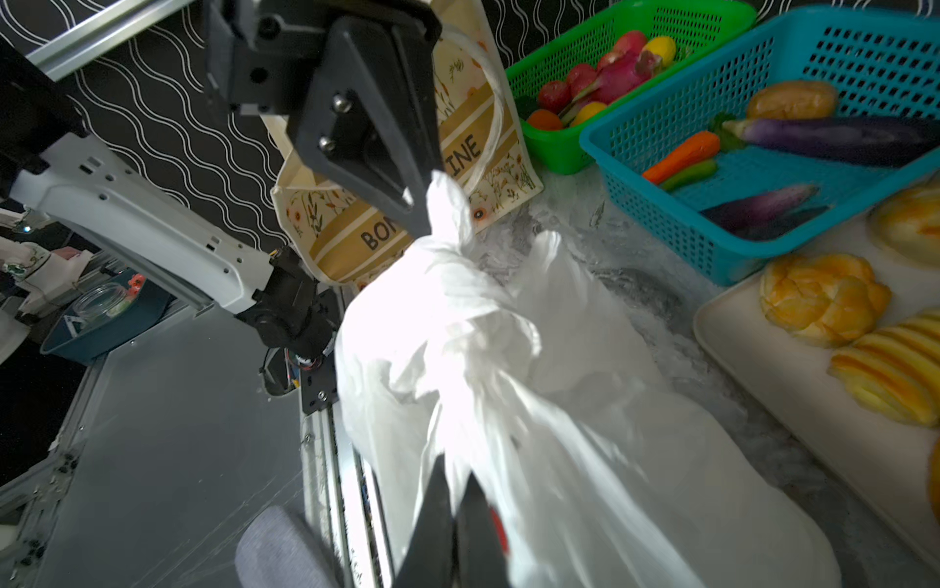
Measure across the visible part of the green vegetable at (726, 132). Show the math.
Physical size ≈ 5.6 cm
Opposite edges: (719, 113), (733, 150)
Size in the image = sqrt((733 - 719)^2 + (150 - 113)^2) = 40 px
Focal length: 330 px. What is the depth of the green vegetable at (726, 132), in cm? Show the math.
Depth = focal length * physical size / size in the image = 330 * 5.6 / 40 = 46.2 cm
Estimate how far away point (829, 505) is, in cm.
25.2
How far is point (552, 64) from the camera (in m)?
0.643
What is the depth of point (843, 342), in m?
0.282
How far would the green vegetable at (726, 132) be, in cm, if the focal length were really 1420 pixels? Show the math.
Depth = focal length * physical size / size in the image = 1420 * 5.6 / 40 = 198.8 cm
